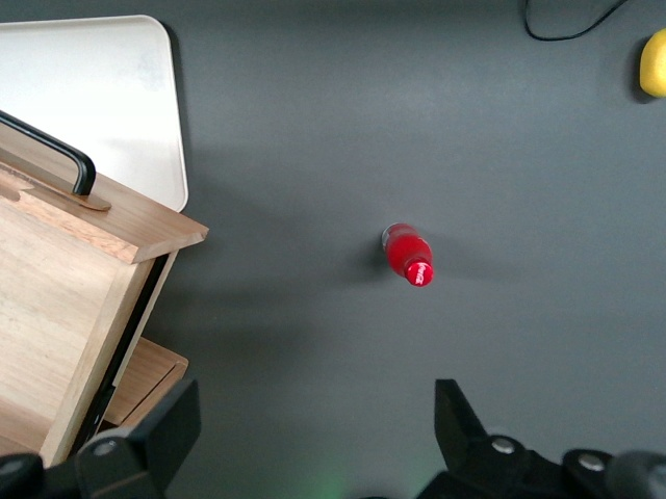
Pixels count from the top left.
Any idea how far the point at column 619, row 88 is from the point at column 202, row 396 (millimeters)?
767 mm.

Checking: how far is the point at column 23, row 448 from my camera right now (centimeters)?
39.7 cm.

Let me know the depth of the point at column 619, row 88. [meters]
0.543 m.

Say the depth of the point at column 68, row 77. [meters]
0.550 m.

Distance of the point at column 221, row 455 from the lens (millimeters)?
671 mm.

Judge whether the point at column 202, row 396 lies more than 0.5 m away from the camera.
Yes.

